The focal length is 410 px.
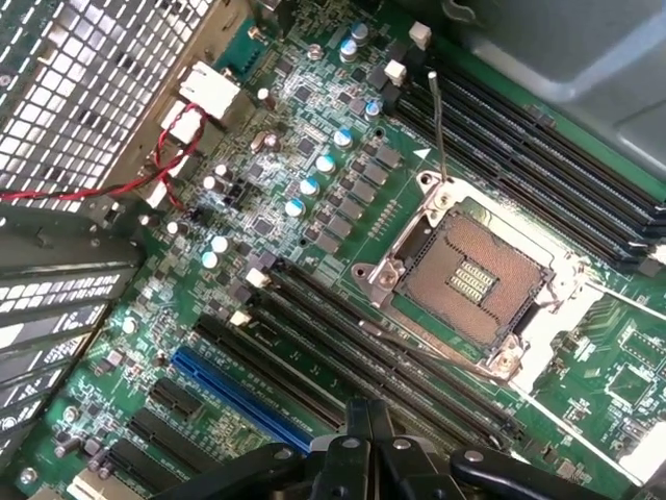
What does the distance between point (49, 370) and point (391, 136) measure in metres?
0.205

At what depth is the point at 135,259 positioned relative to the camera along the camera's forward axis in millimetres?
209

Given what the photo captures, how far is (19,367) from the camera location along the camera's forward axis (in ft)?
0.577

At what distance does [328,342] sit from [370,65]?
0.461ft

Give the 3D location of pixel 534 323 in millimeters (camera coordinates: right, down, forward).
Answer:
(97, 33, 195)

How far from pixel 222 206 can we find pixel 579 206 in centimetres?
17.6

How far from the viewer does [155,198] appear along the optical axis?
197 mm

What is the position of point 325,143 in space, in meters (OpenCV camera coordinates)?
(-0.003, -0.056, 0.207)

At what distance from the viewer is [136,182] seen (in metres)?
0.189

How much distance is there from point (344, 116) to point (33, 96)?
13.0 cm

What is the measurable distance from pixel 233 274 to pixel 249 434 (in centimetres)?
8.4

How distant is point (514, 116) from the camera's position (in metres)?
0.195

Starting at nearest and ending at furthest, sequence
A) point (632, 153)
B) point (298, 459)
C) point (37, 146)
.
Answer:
point (298, 459)
point (37, 146)
point (632, 153)

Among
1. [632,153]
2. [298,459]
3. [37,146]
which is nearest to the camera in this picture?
[298,459]

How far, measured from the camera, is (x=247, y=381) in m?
0.213

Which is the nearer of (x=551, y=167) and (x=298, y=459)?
(x=298, y=459)

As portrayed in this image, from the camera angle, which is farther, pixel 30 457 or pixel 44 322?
pixel 30 457

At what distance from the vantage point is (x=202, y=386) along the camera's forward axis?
214 mm

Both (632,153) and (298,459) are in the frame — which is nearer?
(298,459)

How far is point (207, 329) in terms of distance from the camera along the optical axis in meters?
0.202

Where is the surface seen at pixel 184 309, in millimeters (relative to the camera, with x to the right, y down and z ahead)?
(-77, 29, 214)

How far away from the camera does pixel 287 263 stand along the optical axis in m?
0.202

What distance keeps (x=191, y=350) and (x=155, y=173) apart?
9.1 centimetres
